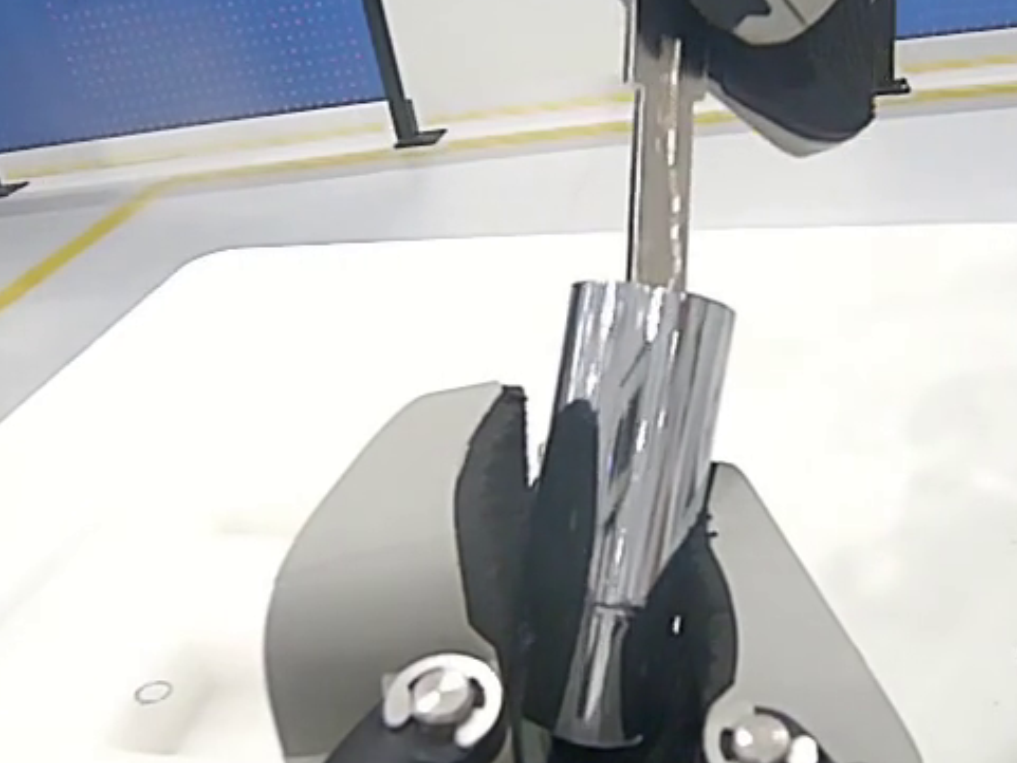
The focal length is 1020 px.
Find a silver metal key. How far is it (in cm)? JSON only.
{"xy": [662, 155], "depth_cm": 11.9}
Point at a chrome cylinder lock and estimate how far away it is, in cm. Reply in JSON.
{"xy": [629, 474], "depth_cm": 11.3}
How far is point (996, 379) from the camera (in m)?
0.46
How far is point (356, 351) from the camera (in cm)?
53.7
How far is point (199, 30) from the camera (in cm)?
298.3
